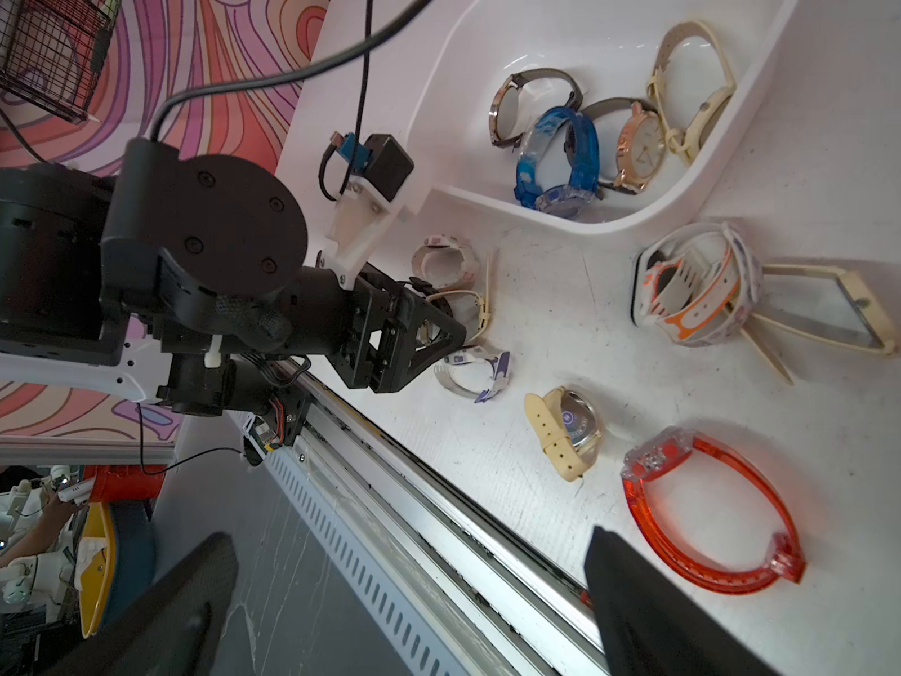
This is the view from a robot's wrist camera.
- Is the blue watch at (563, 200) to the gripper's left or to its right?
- Confirmed: right.
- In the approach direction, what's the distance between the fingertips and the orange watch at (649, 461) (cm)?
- Around 9.3 centimeters to go.
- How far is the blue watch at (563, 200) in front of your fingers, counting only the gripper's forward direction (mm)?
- About 222 millimeters, forward only.
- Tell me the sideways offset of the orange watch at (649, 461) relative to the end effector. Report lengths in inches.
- Best guess: 4.8 inches to the right.
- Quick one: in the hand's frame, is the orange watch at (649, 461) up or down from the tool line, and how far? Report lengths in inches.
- Move the gripper 2.3 inches down.
